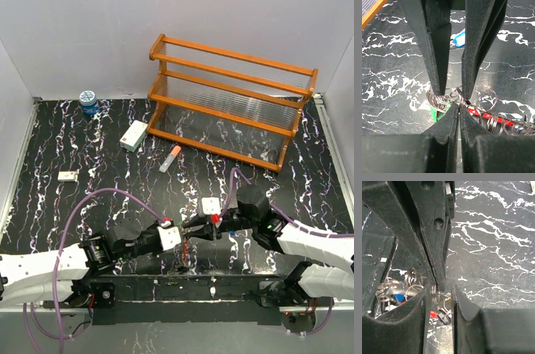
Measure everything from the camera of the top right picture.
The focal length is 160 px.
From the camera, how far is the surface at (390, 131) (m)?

about 0.279 meters

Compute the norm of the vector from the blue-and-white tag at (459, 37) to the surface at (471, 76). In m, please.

about 0.199 meters

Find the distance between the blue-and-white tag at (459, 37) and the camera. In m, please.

about 0.291 meters

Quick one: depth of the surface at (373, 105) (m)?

about 0.314 meters

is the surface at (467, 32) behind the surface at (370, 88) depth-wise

no

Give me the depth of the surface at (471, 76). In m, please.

about 0.110 meters

